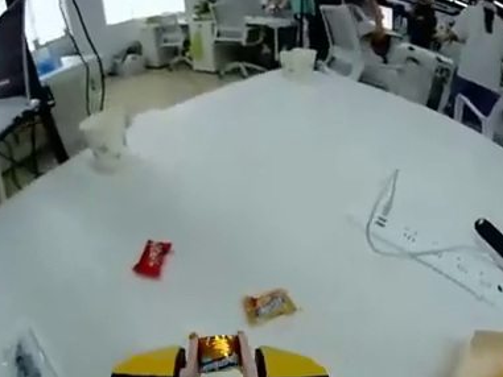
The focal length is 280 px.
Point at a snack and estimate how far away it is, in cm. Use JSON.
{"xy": [273, 303], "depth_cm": 23.9}
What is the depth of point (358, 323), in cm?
22.0
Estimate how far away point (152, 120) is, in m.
0.56
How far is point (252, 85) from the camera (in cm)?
68.9
